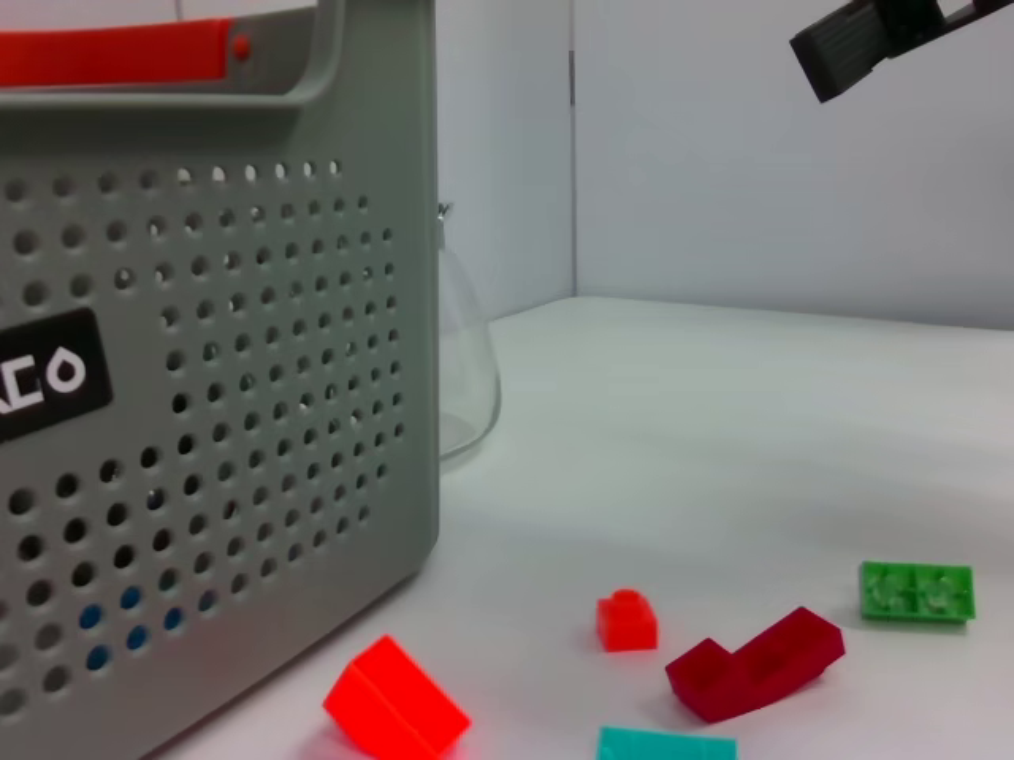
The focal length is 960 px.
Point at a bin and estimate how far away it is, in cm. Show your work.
Location: (238, 396)
Endpoints: (220, 89), (220, 706)
Size in the image = 706 - 89 = 617 px
Real size: about 15.4 cm
Depth = focal length * real size / size in the image = 960 * 15.4 / 617 = 24.0 cm
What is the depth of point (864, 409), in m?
0.508
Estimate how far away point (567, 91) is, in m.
0.802
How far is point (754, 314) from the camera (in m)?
0.753
